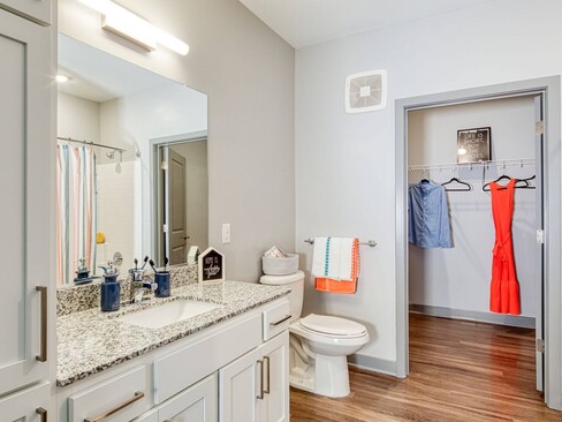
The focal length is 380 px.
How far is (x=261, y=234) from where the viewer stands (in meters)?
2.71

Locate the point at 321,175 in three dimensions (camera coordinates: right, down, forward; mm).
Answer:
(330, -287, 3080)

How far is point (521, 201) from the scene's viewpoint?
12.6 feet

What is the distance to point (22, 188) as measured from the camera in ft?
2.76

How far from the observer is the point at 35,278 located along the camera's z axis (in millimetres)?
862

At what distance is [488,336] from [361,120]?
2.48m

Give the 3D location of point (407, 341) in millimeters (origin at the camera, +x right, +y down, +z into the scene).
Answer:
(930, 967, 2817)

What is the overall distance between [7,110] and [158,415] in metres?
0.96

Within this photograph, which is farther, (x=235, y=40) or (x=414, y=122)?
(x=414, y=122)

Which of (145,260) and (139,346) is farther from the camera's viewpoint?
(145,260)

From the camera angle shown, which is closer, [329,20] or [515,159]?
[329,20]

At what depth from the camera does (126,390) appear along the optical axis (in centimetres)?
107

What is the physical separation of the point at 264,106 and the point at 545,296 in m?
2.23

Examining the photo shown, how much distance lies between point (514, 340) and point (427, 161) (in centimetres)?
194

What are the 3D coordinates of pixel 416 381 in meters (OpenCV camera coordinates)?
(0.96, 1.21, 2.71)

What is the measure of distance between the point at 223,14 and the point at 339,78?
106 centimetres

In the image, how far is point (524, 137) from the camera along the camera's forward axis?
3.79m

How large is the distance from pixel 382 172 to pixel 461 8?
1.21m

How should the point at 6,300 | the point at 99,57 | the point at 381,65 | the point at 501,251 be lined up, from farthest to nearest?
the point at 501,251 → the point at 381,65 → the point at 99,57 → the point at 6,300

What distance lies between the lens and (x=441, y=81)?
2.67m

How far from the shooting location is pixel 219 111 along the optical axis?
2306mm

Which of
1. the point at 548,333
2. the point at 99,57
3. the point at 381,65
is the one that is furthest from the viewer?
the point at 381,65

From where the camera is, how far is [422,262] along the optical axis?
172 inches
